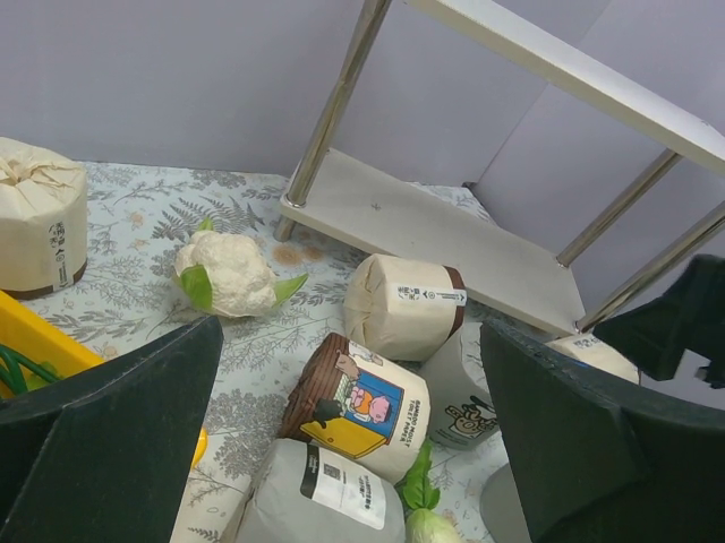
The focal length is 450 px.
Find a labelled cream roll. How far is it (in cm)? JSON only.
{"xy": [403, 304], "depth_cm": 48.5}
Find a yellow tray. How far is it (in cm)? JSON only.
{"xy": [26, 333], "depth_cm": 35.2}
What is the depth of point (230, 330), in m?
0.492
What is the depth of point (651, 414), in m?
0.070
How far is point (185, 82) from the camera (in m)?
0.577
